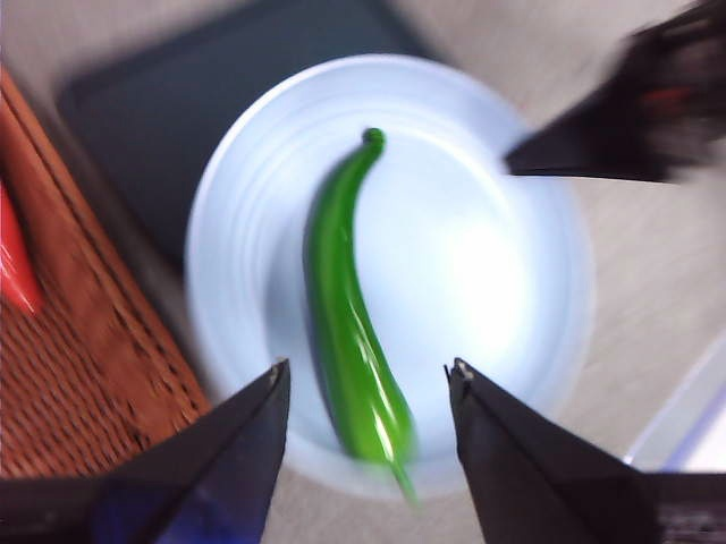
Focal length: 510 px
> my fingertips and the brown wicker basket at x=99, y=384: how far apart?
22.3cm.
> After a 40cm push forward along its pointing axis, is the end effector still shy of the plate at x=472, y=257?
No.
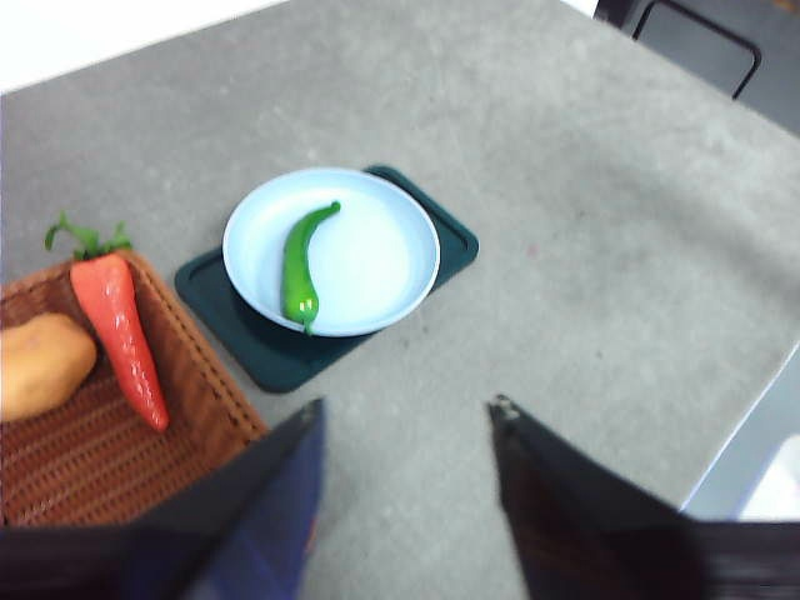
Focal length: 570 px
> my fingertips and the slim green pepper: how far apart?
36.9cm.
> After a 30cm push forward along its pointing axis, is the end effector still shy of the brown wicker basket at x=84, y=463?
No.
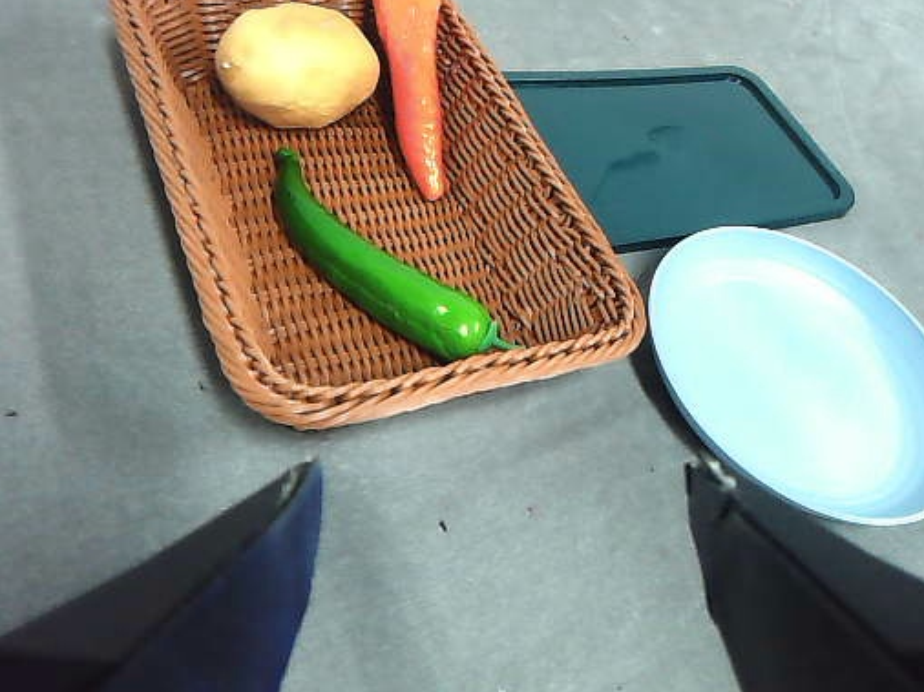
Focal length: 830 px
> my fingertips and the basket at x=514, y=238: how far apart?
31.2cm.
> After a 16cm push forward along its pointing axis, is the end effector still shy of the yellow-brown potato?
Yes.
